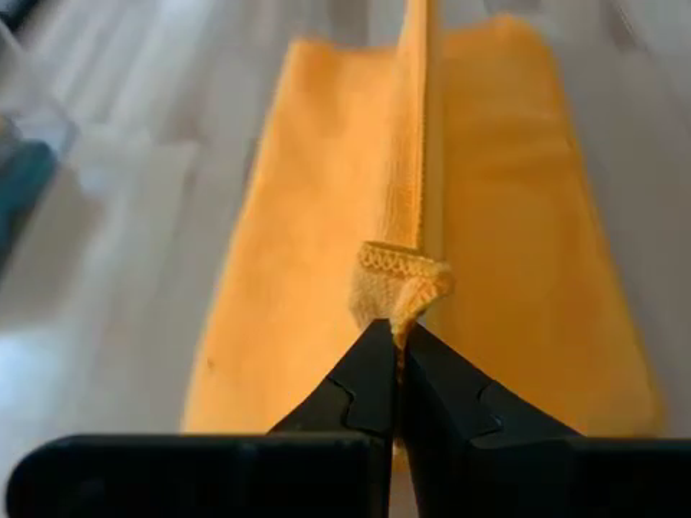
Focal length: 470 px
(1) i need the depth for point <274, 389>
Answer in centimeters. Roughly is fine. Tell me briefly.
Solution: Close to 21cm.
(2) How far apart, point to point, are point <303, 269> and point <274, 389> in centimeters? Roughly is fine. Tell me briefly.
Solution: Around 6cm, point to point.
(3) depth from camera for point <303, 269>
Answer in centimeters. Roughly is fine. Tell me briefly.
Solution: Estimated at 24cm.
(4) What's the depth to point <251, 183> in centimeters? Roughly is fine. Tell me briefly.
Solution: About 29cm from the camera.
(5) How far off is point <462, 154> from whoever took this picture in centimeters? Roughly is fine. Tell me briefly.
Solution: Close to 26cm.
